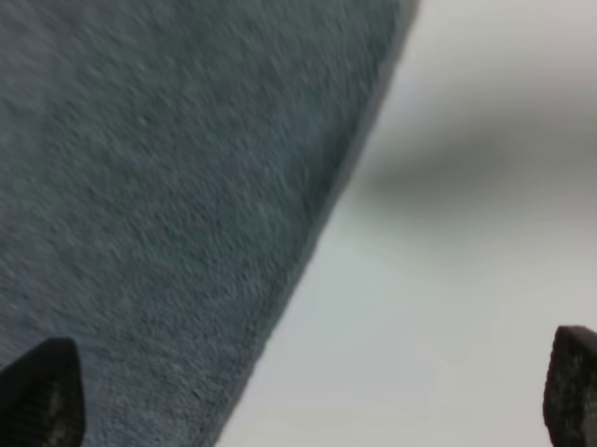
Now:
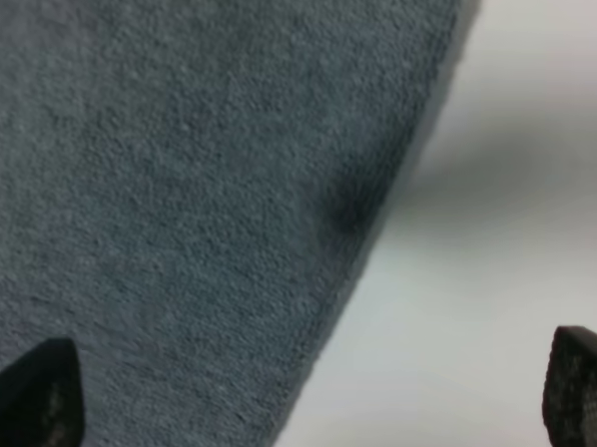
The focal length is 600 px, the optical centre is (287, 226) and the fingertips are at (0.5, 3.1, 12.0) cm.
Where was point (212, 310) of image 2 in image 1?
[167, 293]
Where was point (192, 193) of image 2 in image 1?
[148, 182]
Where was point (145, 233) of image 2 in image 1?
[101, 221]
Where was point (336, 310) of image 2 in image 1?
[287, 292]
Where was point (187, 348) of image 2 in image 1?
[143, 330]
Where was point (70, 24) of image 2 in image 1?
[32, 24]
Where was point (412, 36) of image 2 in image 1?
[355, 38]
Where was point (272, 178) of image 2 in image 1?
[225, 168]
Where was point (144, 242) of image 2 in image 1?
[100, 230]
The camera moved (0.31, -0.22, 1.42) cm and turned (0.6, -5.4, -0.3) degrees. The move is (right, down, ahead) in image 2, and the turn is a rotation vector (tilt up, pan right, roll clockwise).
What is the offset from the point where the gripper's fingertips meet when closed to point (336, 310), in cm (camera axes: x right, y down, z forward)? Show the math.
Match in image 1: (287, 292)
Lens distortion: small, but the shift is too small to rely on once the turn is undone
Depth ≈ 19.7 cm
Right of the camera = (x − centre x) × depth ÷ focal length = (336 − 287) × 19.7 ÷ 600 = 1.6 cm
Down from the camera = (y − centre y) × depth ÷ focal length = (310 − 226) × 19.7 ÷ 600 = 2.8 cm
Offset = (right, down, depth) − fingertips = (1.6, 2.8, 19.7) − (0.5, 3.1, 12.0) = (1.1, -0.3, 7.7) cm
Is that point where the fingertips would close? no
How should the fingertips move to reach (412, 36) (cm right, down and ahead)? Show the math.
Match in image 1: (355, 38)
Lens distortion: small
Without the rotation = (355, 38) rotated by (-0.6, 5.4, 0.3) degrees = (414, 43)
Shift in y = 43 − 36 = 7 px, too small to triangulate
Depth ≈ 16.2 cm
Right of the camera = (x − centre x) × depth ÷ focal length = (412 − 287) × 16.2 ÷ 600 = 3.4 cm
Down from the camera = (y − centre y) × depth ÷ focal length = (36 − 226) × 16.2 ÷ 600 = -5.1 cm
Offset = (right, down, depth) − fingertips = (3.4, -5.1, 16.2) − (0.5, 3.1, 12.0) = (2.9, -8.2, 4.2) cm
Is that point where the fingertips would close? no
